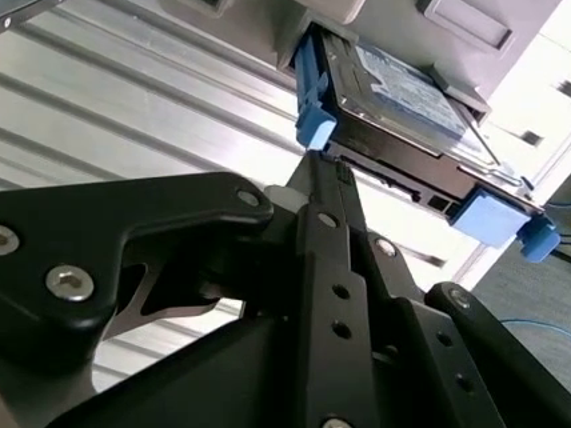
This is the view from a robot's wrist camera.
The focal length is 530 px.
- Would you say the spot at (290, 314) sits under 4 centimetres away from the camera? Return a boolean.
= false
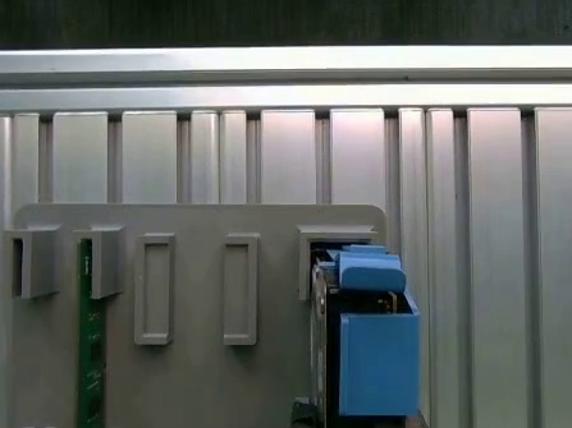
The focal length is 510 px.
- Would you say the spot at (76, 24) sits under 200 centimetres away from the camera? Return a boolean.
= true
